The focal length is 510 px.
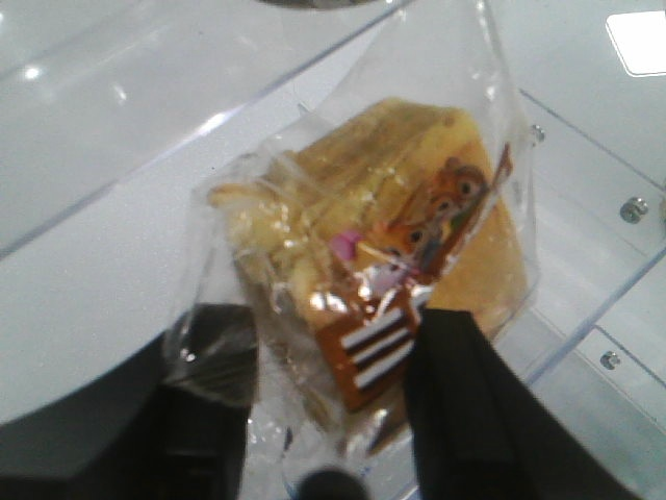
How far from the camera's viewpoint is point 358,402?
99 mm

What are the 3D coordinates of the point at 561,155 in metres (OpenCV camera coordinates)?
(0.146, -0.046, 0.331)

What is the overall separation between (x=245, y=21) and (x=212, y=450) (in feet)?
1.309

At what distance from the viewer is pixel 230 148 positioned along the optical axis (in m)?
0.354

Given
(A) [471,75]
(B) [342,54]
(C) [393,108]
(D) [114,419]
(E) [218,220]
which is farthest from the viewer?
(B) [342,54]

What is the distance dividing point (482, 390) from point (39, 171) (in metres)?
0.359

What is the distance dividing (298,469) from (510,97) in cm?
30.5

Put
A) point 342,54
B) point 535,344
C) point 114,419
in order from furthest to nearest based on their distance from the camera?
point 342,54 > point 535,344 > point 114,419

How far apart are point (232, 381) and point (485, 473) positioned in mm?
44

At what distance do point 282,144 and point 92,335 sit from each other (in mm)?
166

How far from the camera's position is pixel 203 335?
0.093 metres

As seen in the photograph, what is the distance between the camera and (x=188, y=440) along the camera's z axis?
3.21 inches

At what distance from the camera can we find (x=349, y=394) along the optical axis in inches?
3.80

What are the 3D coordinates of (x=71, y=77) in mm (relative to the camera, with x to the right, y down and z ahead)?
(-205, -116, 401)

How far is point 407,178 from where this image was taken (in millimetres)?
109

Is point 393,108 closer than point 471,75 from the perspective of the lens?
Yes

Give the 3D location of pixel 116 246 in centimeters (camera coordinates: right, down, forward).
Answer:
(-13.5, 1.2, 31.9)

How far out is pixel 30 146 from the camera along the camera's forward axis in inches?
14.47

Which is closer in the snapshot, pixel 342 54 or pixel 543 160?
pixel 543 160

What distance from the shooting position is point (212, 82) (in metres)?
0.387

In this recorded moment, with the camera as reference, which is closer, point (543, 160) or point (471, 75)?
point (543, 160)

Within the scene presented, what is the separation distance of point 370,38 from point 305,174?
0.323 metres

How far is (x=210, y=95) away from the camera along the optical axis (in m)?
0.381
